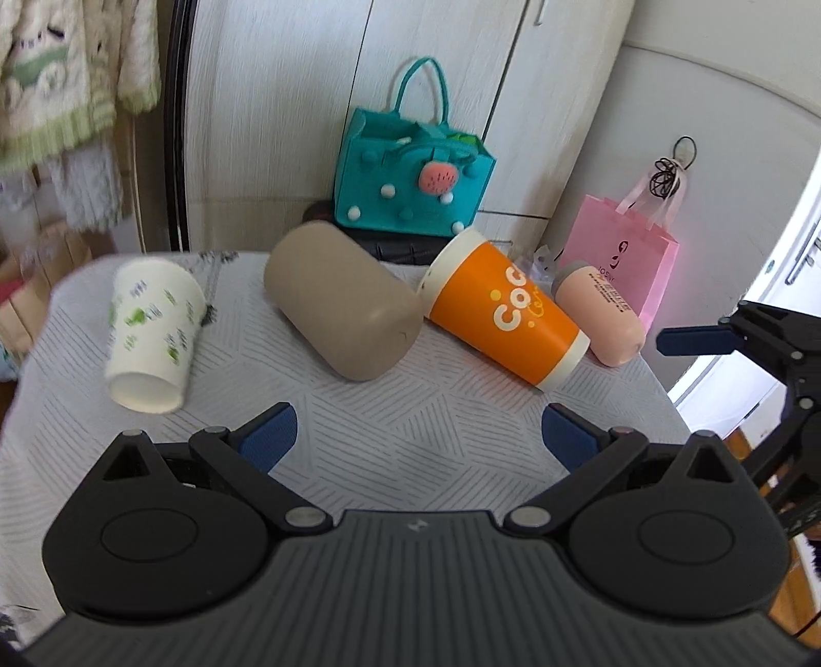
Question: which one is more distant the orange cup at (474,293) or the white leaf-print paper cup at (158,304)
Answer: orange cup

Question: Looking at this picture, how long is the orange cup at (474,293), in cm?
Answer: 13.7

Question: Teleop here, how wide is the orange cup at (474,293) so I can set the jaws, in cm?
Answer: 7.0

